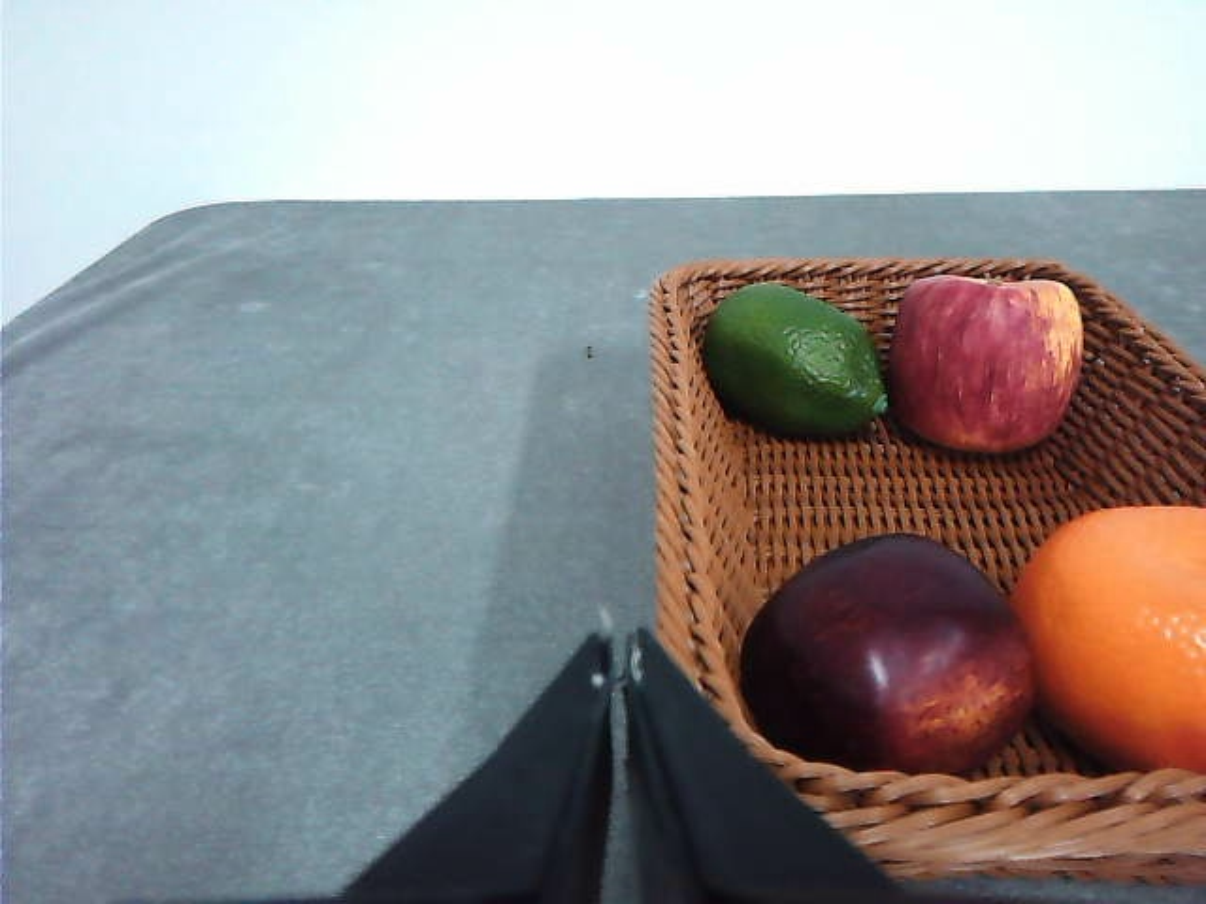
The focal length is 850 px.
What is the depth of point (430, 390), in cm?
43.5
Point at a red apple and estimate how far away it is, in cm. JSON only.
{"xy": [984, 360], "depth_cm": 31.8}
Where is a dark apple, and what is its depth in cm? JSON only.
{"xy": [886, 652], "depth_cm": 19.3}
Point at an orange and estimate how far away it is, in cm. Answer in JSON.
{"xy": [1122, 635], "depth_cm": 20.1}
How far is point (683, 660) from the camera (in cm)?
19.2
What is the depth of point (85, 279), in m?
0.573
